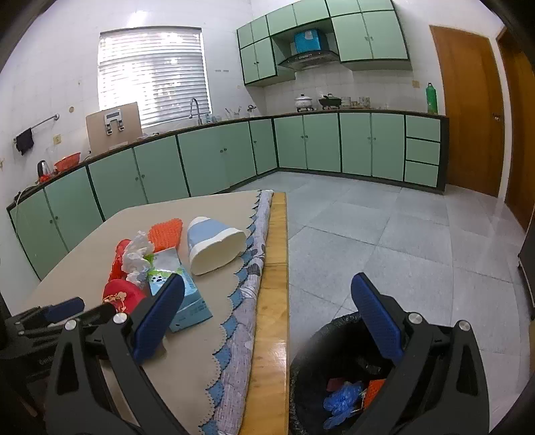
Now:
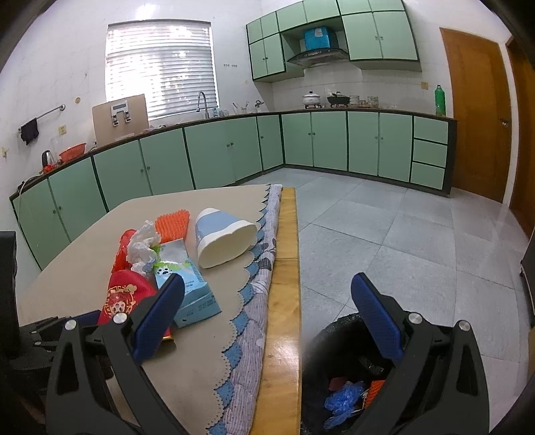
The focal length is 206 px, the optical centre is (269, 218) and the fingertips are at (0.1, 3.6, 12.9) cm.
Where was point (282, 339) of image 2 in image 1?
[270, 341]
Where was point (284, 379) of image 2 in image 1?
[272, 379]
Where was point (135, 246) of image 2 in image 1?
[129, 257]
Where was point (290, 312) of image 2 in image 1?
[278, 316]
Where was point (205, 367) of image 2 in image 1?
[197, 369]
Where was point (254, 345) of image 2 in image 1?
[243, 347]
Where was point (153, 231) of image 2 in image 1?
[146, 241]
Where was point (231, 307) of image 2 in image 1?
[221, 311]
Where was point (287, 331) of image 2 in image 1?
[275, 333]
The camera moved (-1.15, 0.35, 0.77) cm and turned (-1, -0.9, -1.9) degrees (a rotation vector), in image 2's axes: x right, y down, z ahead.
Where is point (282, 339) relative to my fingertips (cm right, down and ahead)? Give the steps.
In image 1: (270, 341)
Lens distortion: too large to triangulate
Depth by eye ≈ 15.9 cm
Right of the camera ≈ 1.1 cm
Down from the camera ≈ 10.7 cm
From the fingertips = (right, down, depth) − fingertips = (1.1, 10.7, 15.9) − (0.1, 3.6, 12.9) = (1.0, 7.1, 3.0) cm
Between the fingers? no
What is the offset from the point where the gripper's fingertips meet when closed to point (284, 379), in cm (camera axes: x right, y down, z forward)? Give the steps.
In image 1: (272, 379)
Lens distortion: too large to triangulate
Depth by eye ≈ 12.3 cm
Right of the camera ≈ 1.2 cm
Down from the camera ≈ 12.4 cm
From the fingertips = (right, down, depth) − fingertips = (1.2, 12.4, 12.3) − (0.1, 3.6, 12.9) = (1.1, 8.8, -0.6) cm
Between the fingers? no
